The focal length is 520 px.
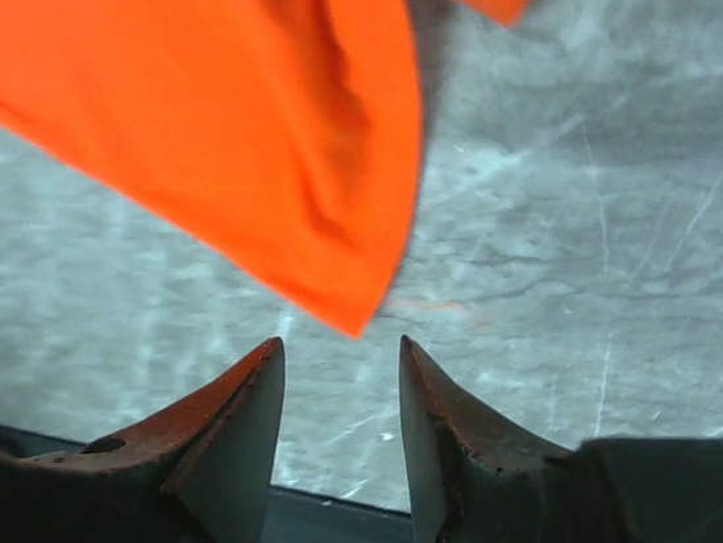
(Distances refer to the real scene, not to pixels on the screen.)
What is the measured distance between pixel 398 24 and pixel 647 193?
114 millimetres

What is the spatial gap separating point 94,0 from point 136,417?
0.906 ft

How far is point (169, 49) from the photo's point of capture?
0.716ft

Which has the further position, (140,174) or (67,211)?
(67,211)

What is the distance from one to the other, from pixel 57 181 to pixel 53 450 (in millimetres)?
270

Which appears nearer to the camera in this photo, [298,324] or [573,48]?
[573,48]

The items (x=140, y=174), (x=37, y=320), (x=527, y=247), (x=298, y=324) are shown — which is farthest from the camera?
(x=37, y=320)

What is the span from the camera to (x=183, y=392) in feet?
1.127

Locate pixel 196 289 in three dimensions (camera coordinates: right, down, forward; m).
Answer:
(-0.093, 0.010, 0.291)

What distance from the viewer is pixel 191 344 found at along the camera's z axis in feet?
1.037

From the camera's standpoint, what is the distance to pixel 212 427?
83mm

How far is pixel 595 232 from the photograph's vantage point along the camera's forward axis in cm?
21.3

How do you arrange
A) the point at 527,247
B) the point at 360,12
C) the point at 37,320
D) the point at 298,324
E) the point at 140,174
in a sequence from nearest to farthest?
1. the point at 360,12
2. the point at 527,247
3. the point at 140,174
4. the point at 298,324
5. the point at 37,320

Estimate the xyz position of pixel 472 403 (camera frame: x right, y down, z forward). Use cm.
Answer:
(2.0, 2.5, 9.5)

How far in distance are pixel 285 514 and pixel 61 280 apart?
231 millimetres

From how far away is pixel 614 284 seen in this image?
22.2cm

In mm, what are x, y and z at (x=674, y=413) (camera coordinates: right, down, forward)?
(152, 69, 248)

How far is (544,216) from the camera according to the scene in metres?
0.216

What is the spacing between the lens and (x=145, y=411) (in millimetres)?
368

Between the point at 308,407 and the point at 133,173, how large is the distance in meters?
0.167

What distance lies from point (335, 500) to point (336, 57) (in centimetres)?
29.2

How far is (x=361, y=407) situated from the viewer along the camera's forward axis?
30.5 cm

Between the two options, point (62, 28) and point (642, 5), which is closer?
point (642, 5)
